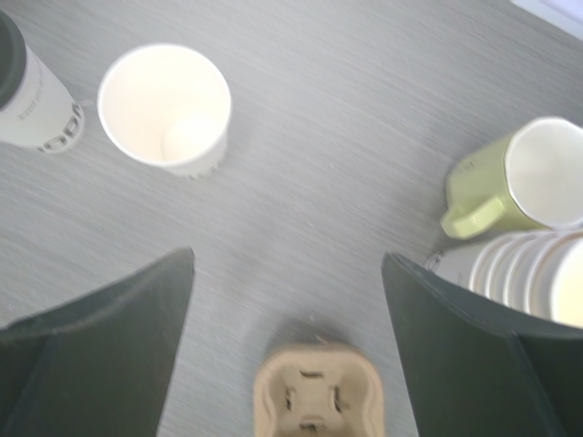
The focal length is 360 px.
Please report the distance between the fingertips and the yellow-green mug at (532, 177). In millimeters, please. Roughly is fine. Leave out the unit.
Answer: 287
